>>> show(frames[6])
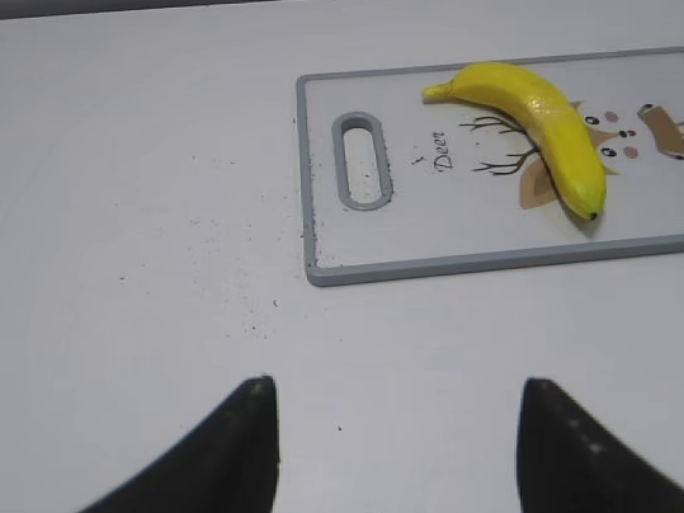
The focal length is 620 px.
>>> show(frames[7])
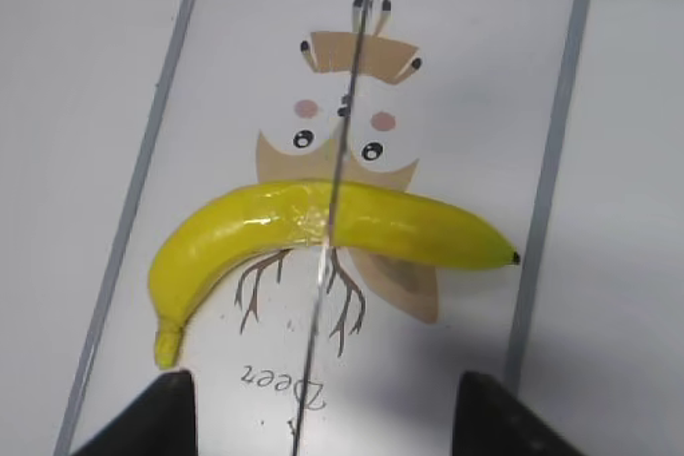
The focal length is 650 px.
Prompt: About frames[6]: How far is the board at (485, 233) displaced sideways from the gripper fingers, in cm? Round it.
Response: right by 6 cm

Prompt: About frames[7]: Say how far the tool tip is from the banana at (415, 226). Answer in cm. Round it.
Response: approximately 19 cm

